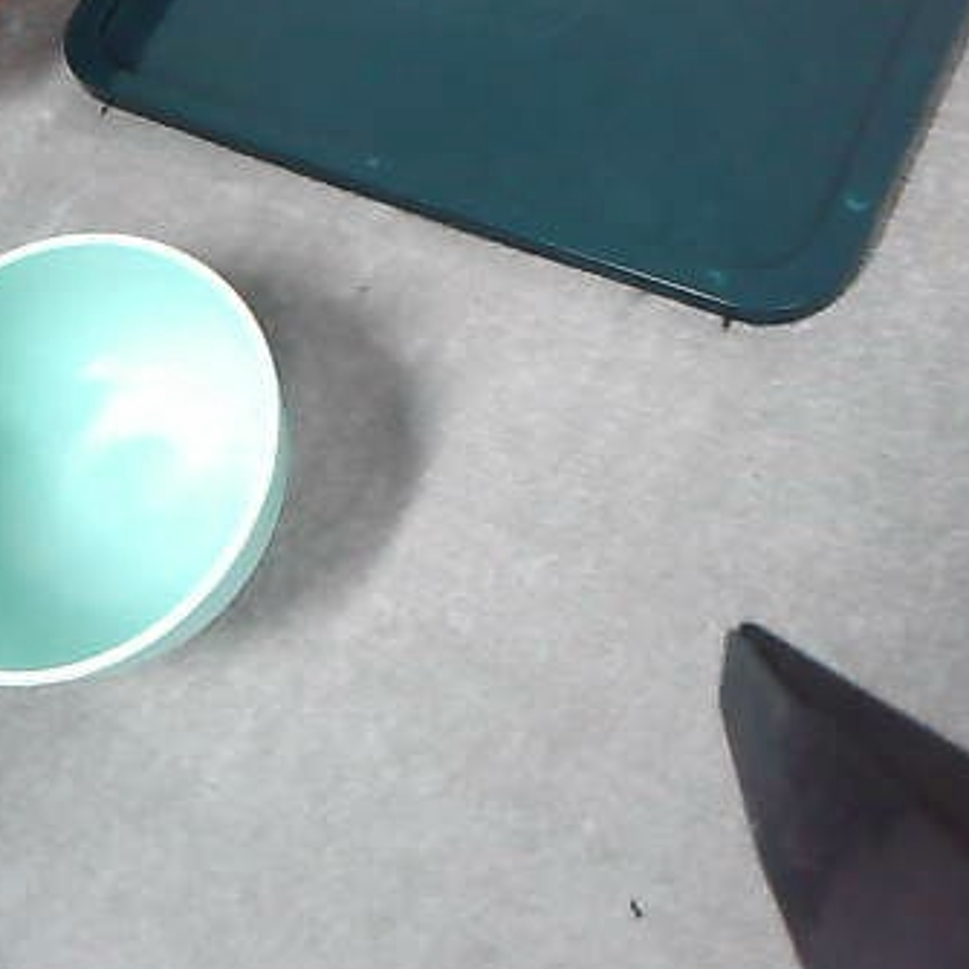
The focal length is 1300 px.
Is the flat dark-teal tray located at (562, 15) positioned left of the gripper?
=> No
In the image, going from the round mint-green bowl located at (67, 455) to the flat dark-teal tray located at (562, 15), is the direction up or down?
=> Up
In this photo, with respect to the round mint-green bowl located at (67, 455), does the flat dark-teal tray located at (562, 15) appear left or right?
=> Right
